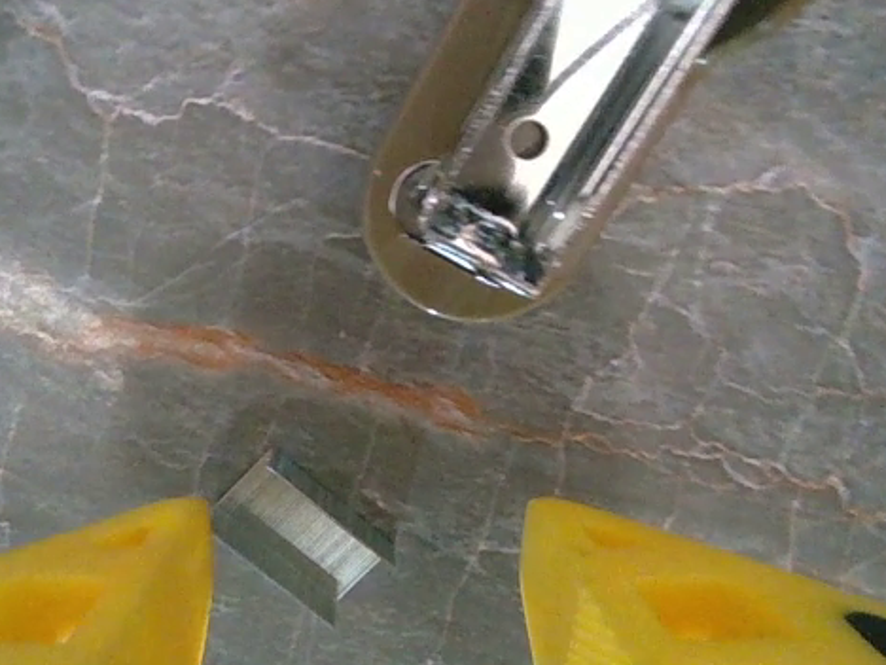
**Question:** Lateral shift needed to align the end effector with the staples seen at x=301, y=523? Roughly is fine.
**Answer:** Left 1cm.

